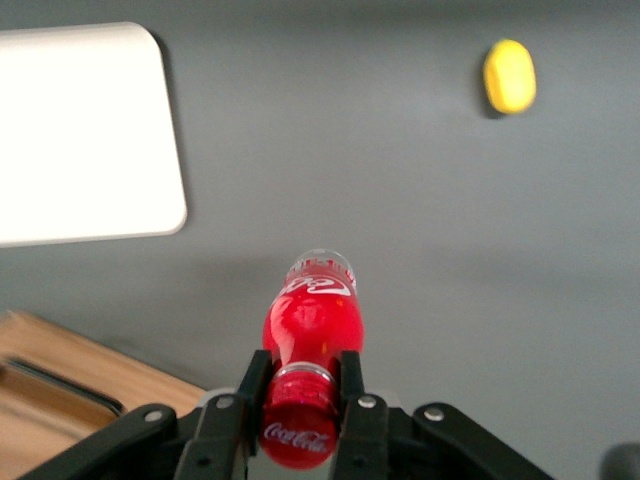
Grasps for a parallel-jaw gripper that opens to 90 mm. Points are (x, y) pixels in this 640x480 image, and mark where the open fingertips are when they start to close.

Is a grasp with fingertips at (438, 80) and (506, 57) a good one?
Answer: No

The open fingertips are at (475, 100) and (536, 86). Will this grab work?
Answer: Yes

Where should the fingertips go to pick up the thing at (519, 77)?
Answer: [[471, 99], [538, 71]]

